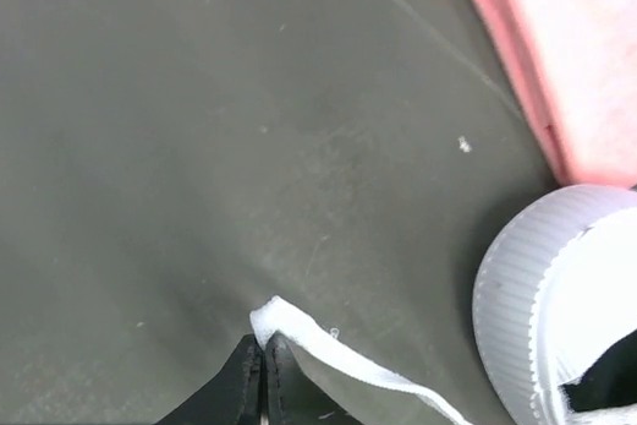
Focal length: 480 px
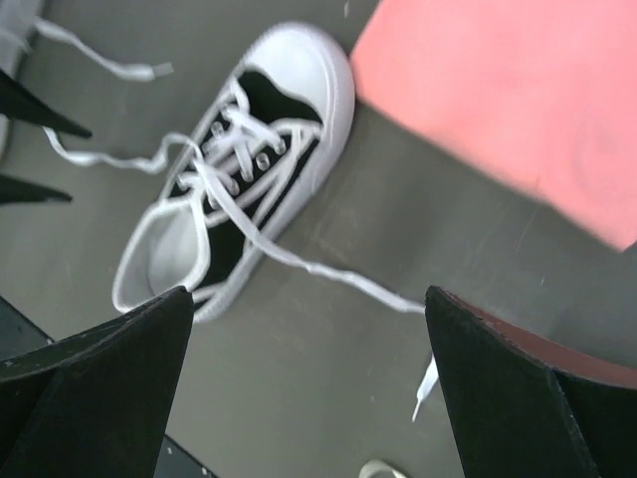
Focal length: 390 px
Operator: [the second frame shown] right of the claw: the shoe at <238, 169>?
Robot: nope
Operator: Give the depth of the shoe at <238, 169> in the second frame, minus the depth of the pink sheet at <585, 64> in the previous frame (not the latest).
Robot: 3.8 inches
